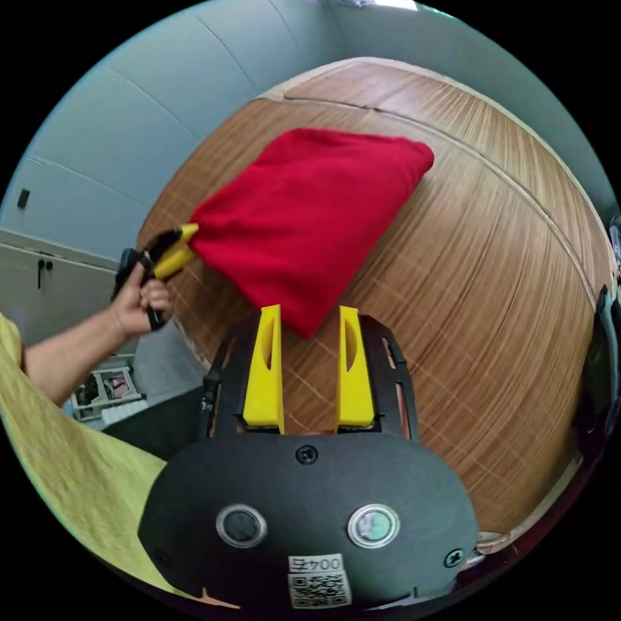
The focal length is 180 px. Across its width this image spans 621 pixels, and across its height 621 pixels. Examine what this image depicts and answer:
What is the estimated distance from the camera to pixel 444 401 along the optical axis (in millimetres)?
190

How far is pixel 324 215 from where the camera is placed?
190 millimetres

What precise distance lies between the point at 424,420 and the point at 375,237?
25.9 cm

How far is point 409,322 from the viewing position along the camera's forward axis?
8.37 inches

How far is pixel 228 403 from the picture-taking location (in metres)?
0.062

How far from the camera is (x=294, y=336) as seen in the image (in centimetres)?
24.9

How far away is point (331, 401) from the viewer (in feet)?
0.763

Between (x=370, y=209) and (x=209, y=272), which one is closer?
(x=370, y=209)

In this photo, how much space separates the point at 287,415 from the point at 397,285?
0.246 m

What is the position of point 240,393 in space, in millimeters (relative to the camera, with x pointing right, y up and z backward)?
(-29, -34, -67)

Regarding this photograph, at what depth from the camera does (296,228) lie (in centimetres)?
19.4

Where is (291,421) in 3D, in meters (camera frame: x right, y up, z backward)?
(-0.030, -0.168, -0.244)

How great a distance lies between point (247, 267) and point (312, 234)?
3.31 inches

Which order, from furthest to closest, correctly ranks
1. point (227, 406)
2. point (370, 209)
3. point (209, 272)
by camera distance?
point (209, 272) > point (370, 209) > point (227, 406)

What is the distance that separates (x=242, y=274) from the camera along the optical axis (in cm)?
20.4

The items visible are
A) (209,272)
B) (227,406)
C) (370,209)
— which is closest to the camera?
(227,406)

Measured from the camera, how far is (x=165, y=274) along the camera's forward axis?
0.221 m

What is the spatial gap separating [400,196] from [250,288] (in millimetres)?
225

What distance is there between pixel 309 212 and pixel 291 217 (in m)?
0.021

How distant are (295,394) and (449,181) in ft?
1.415

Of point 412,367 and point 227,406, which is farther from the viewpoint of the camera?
point 412,367

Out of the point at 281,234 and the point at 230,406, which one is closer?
the point at 230,406

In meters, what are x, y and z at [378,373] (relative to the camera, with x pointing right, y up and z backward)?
(0.031, -0.028, -0.074)
